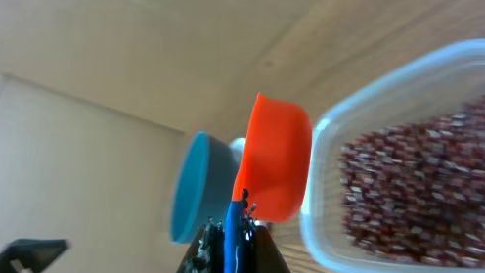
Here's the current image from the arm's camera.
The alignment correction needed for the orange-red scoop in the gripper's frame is 0.014 metres to the right and 0.006 metres up.
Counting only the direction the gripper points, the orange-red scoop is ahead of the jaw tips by 0.048 metres.
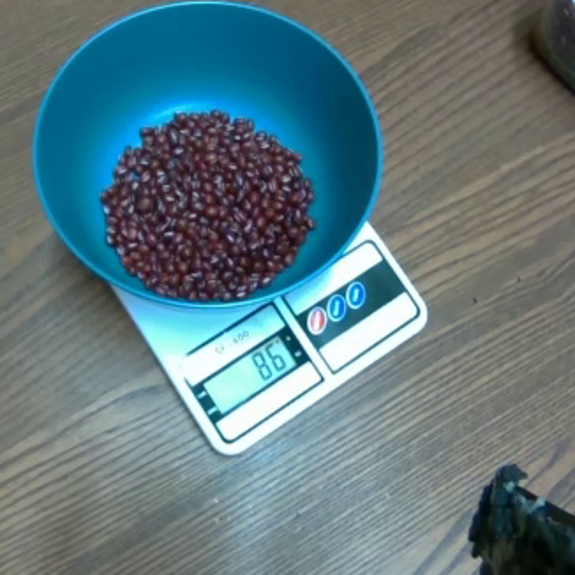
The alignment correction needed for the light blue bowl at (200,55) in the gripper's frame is 0.007 metres to the left and 0.058 metres up.
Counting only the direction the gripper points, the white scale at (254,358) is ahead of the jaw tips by 0.213 metres.
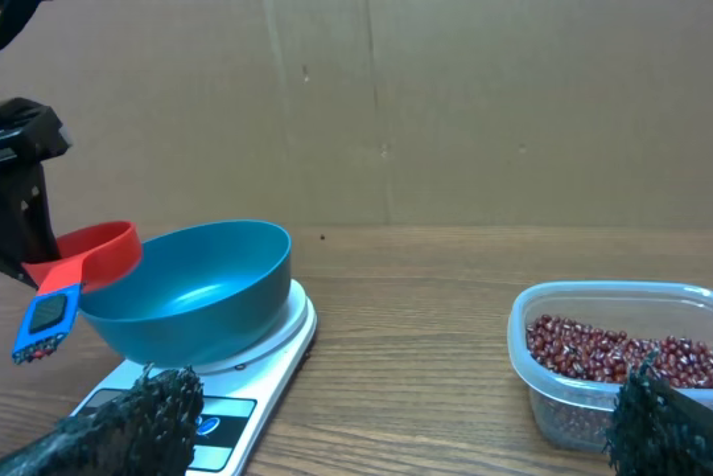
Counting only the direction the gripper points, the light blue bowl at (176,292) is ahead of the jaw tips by 0.281 metres.
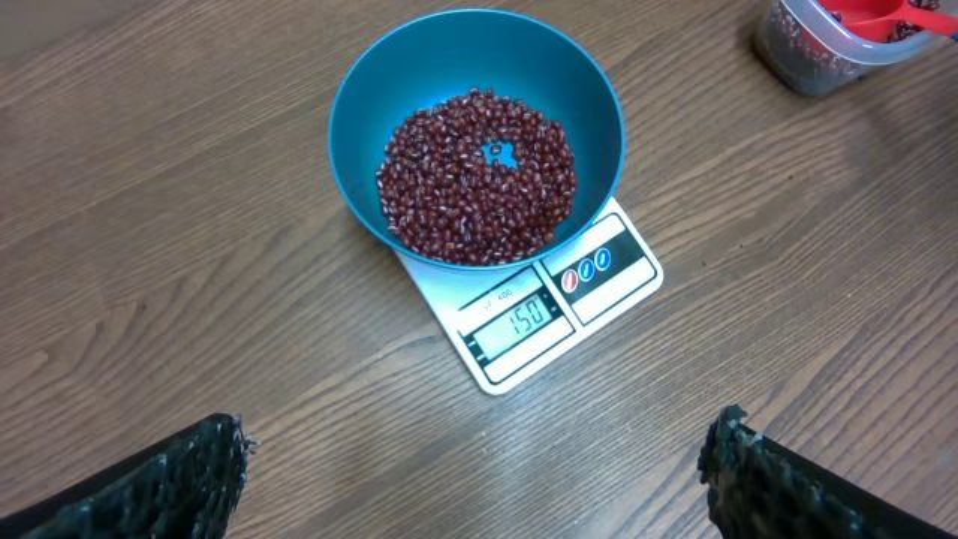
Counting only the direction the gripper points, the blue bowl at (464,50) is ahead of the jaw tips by 0.281 metres.
